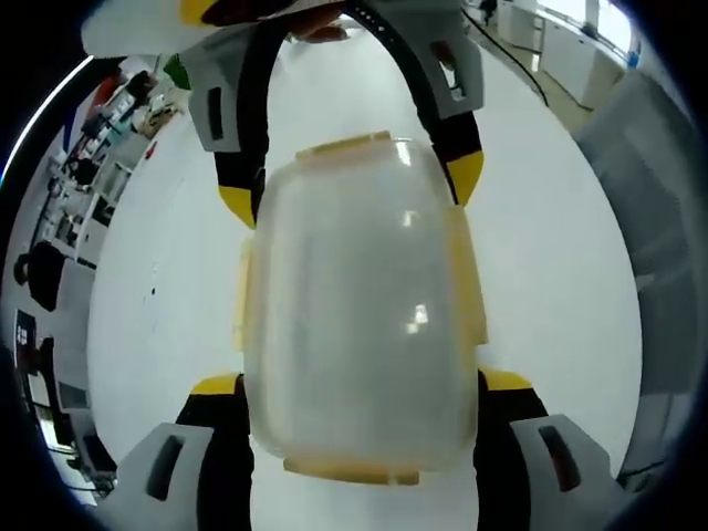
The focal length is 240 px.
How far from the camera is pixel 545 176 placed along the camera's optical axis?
16.7cm

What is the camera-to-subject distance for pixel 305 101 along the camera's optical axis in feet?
0.956

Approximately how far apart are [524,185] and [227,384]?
0.863 feet

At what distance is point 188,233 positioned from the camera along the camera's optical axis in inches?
9.85

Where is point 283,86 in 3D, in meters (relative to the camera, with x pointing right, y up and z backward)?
(-0.148, 0.349, -0.340)

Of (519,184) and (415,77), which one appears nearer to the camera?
(415,77)

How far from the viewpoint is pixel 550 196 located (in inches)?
6.31

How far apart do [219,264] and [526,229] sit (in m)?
0.292

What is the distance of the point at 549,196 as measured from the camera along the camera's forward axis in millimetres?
160

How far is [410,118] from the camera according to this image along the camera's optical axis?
226mm

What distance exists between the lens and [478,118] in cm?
20.7

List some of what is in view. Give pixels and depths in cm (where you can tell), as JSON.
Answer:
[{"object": "white table", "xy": [553, 277], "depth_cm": 14.0}, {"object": "grey mesh chair", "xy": [653, 221]}, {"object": "clear plastic food container", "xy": [354, 310]}]

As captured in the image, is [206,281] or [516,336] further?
[206,281]

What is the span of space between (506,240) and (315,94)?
338 mm

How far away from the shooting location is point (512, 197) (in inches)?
6.66

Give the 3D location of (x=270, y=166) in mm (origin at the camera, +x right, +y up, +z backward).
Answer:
(-107, 119, -248)

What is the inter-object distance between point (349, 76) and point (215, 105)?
1.084ft

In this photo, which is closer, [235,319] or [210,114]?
[210,114]
